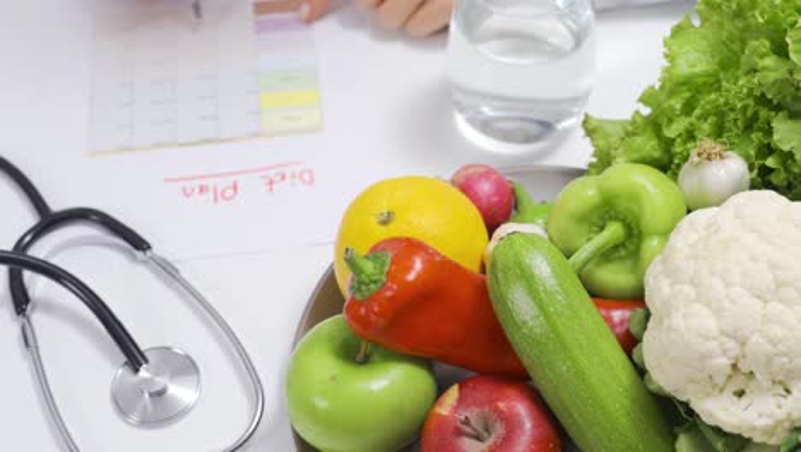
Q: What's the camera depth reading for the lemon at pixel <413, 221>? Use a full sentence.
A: The distance between the lens and the lemon at pixel <413, 221> is 68.0 centimeters.
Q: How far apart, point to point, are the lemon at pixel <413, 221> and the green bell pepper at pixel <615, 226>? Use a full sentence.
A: The distance of the lemon at pixel <413, 221> from the green bell pepper at pixel <615, 226> is about 9.9 centimeters.
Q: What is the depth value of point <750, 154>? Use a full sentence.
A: In this image, the depth of point <750, 154> is roughly 69.0 centimeters.
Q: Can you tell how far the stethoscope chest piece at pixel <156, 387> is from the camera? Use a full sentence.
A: The stethoscope chest piece at pixel <156, 387> sits 70.2 centimeters from the camera.
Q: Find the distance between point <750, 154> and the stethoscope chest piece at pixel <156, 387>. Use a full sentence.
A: The 3D distance between point <750, 154> and the stethoscope chest piece at pixel <156, 387> comes to 31.4 centimeters.
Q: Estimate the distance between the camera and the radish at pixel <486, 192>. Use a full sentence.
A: Seen from the camera, the radish at pixel <486, 192> lies at a depth of 72.7 centimeters.
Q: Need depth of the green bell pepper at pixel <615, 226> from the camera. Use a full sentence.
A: From where the picture was taken, the green bell pepper at pixel <615, 226> is about 69.0 centimeters away.
